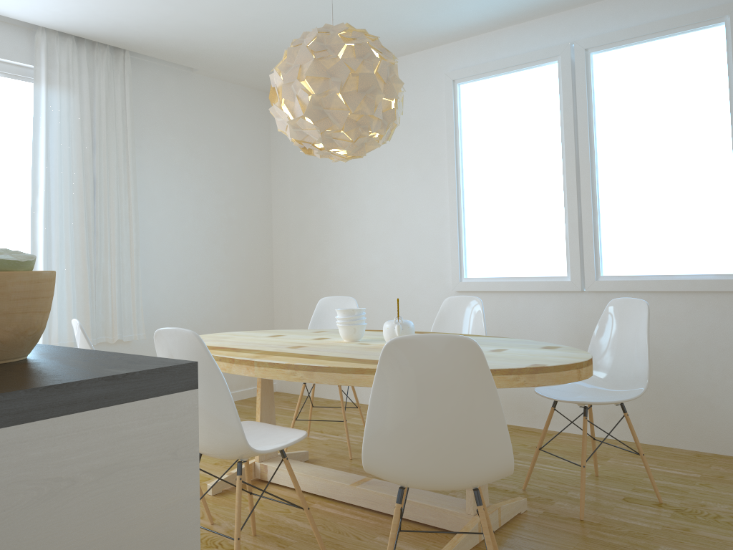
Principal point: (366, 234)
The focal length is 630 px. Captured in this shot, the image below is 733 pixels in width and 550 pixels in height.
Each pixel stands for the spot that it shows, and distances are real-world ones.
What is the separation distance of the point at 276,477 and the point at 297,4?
8.92ft

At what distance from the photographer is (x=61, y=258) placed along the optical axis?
4.12 metres

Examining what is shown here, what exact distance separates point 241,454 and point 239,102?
3.96 m

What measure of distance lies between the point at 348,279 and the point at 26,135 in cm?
254

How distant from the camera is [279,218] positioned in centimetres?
569

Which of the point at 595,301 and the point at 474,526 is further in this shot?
the point at 595,301

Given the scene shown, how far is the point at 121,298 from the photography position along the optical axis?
447 centimetres

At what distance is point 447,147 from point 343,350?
225cm

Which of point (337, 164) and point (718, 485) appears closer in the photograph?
point (718, 485)

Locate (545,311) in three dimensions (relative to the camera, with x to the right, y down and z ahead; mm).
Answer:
(1169, 496, 4129)

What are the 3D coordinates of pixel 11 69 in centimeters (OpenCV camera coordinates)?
(-230, -107, 409)

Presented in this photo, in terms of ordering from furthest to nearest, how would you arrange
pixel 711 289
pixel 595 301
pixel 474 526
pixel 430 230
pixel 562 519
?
pixel 430 230, pixel 595 301, pixel 711 289, pixel 562 519, pixel 474 526

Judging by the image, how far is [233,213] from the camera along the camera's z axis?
17.7 feet

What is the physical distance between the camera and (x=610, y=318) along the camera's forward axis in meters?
3.16

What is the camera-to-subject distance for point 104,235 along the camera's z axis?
4401mm

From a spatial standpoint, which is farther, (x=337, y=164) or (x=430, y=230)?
(x=337, y=164)

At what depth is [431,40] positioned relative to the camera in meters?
4.56

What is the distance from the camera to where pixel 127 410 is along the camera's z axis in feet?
2.78

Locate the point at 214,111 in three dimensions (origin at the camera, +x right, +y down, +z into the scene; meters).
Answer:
(-1.27, -1.03, 5.30)

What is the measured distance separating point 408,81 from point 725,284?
259 cm

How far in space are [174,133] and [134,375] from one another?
440 cm

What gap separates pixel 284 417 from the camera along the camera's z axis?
465cm

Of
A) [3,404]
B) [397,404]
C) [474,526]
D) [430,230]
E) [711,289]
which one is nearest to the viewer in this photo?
[3,404]
